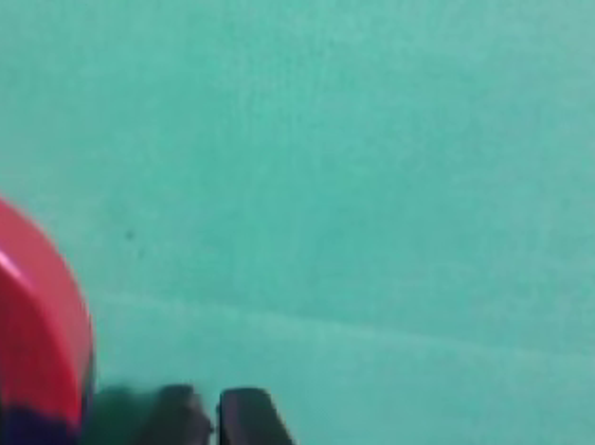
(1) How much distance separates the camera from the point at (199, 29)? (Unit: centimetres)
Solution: about 12.7 cm
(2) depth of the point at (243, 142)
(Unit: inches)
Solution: about 5.2 in
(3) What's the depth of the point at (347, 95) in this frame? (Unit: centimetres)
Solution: about 13.1 cm
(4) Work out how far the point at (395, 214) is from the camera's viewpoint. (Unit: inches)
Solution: about 5.3 in
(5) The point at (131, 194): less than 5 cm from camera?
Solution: no
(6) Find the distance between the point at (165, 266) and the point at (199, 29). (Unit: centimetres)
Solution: about 3.4 cm
